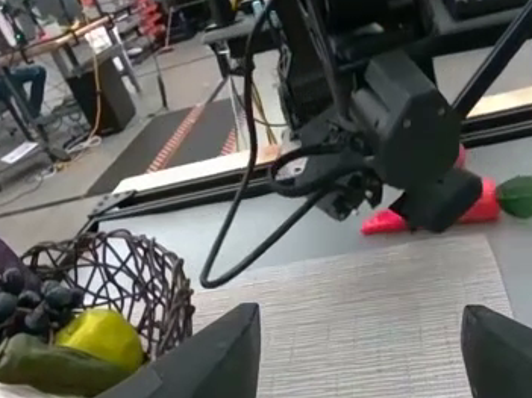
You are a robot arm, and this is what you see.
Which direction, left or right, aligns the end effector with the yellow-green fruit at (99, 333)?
Left.
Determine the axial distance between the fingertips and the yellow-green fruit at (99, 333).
0.250 meters.
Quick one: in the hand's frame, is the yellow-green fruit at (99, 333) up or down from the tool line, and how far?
0.153 meters down.
